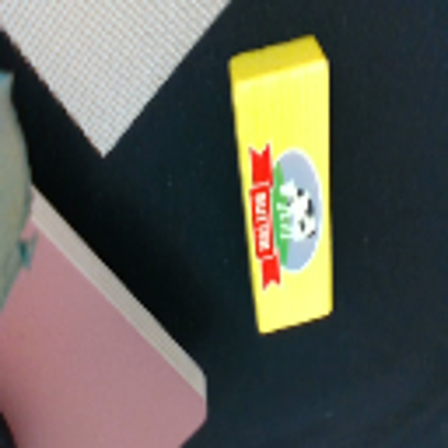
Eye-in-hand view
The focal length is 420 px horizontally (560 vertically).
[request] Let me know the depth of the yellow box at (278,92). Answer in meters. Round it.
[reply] 0.14 meters
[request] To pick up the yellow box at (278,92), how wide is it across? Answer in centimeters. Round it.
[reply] 3 centimeters
